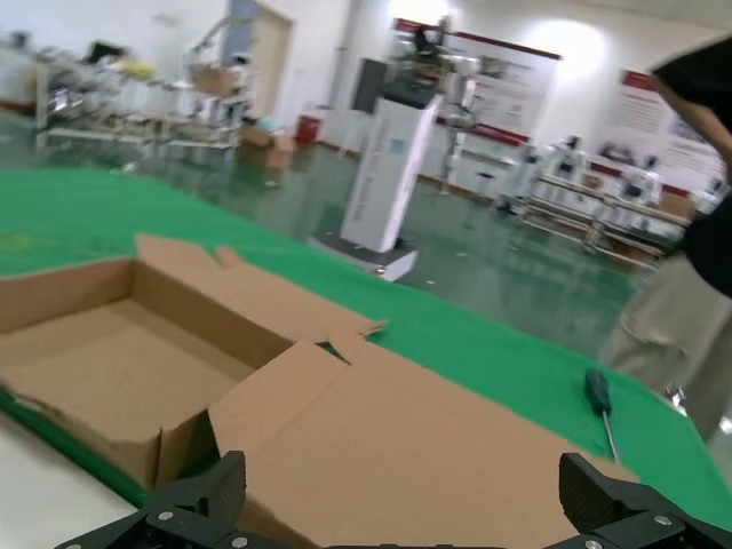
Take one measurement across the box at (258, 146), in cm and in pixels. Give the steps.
Physical size: about 64.0 cm
Opposite edges: (241, 142), (290, 155)
Apparent size = sqrt((290 - 241)^2 + (155 - 142)^2) = 51 px
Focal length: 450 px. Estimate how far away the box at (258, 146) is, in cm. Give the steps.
Distance from the camera = focal length * physical size / apparent size = 450 * 64.0 / 51 = 564.7 cm
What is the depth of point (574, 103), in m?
5.888
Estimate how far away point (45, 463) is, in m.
0.314
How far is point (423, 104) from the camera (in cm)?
240.6
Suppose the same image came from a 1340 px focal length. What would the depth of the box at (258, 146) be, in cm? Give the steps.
Distance from the camera = focal length * physical size / apparent size = 1340 * 64.0 / 51 = 1681.6 cm
